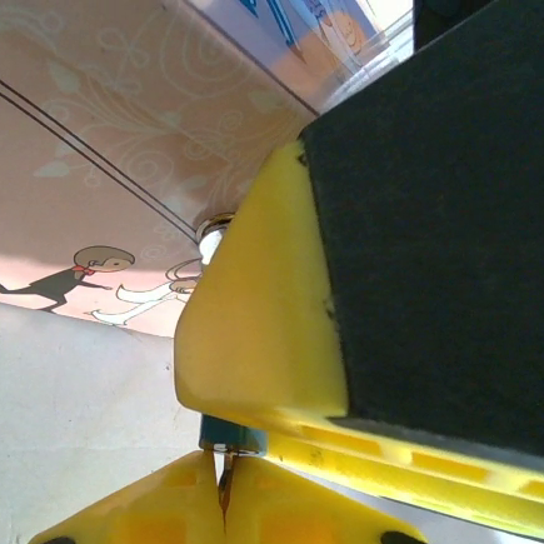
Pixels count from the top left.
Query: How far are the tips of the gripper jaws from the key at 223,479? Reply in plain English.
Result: Looks like 1.4 centimetres.
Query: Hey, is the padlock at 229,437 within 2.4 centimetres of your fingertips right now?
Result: yes
